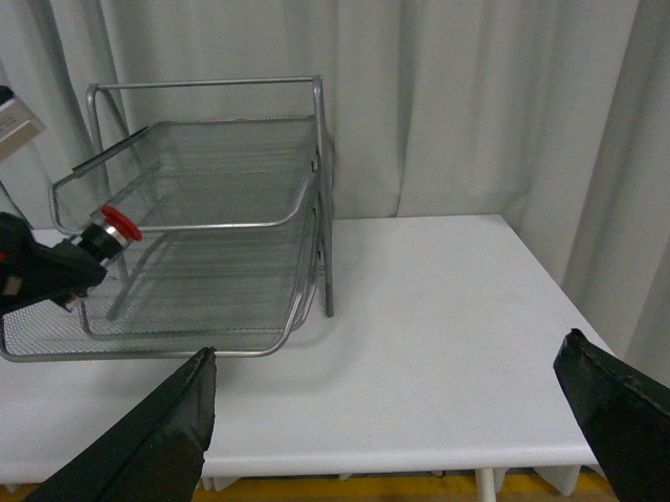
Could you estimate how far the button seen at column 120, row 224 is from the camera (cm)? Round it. Somewhere near 31 centimetres.
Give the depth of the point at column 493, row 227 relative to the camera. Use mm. Its depth is about 736 millimetres.
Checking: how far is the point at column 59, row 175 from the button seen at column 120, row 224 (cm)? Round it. It's about 49 centimetres.
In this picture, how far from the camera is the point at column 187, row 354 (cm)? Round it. Around 33 centimetres.
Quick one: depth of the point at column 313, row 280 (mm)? That's 481 millimetres.
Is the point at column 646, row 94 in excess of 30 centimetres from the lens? Yep.
